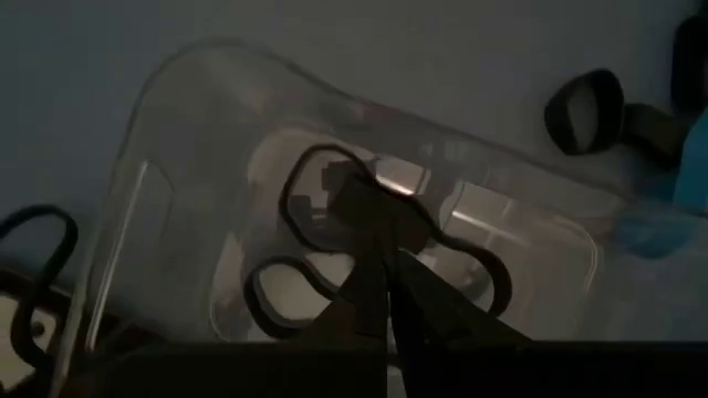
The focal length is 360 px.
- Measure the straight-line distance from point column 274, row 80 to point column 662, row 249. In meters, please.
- Just about 0.262 m.
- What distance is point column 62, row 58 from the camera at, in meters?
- Approximately 0.211 m.
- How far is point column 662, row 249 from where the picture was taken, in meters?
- Close to 0.223 m.
